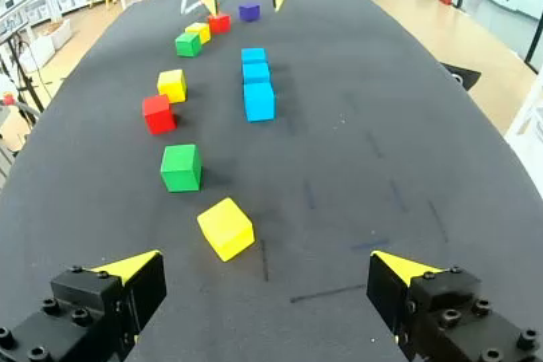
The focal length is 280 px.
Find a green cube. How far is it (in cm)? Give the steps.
Position in the image: (180, 165)
Edge pixels: (181, 145), (181, 191)
Apparent size = 191 − 145 = 46 px
Physical size ≈ 4.1 cm
Distance from the camera = focal length × physical size ÷ apparent size = 280 × 4.1 ÷ 46 = 25.0 cm
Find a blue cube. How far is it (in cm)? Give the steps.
Position in the image: (258, 93)
Edge pixels: (258, 84), (261, 120)
Apparent size = √((261 − 258)² + (120 − 84)²) = 36 px
Physical size ≈ 4.0 cm
Distance from the camera = focal length × physical size ÷ apparent size = 280 × 4.0 ÷ 36 = 31.1 cm
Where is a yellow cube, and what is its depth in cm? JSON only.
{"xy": [228, 229], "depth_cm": 19.1}
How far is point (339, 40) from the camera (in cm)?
45.6
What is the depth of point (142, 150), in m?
0.28
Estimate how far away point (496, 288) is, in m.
0.17
